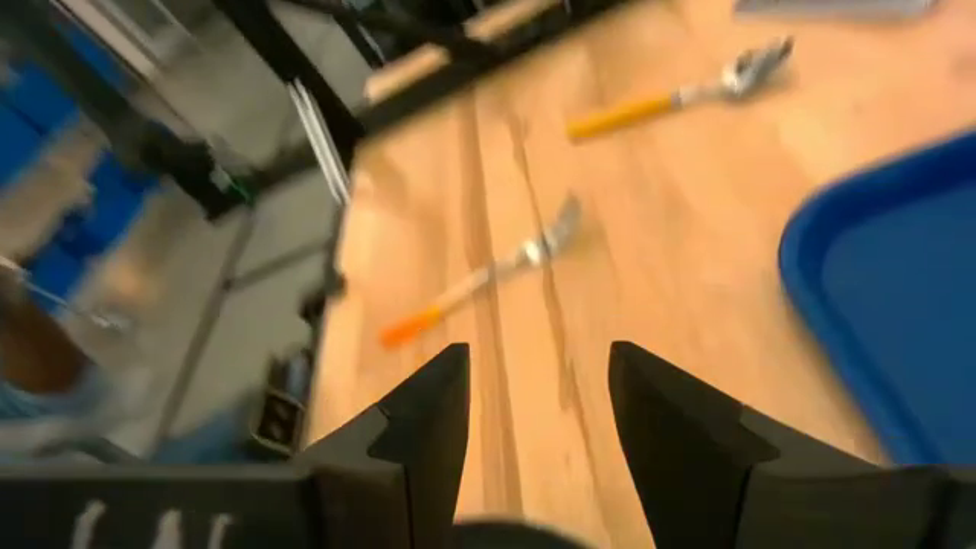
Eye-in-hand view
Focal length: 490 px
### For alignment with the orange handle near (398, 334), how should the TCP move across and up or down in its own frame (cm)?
Go 9 cm to the left and 14 cm down.

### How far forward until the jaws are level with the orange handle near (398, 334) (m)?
0.27 m in the pointing direction.

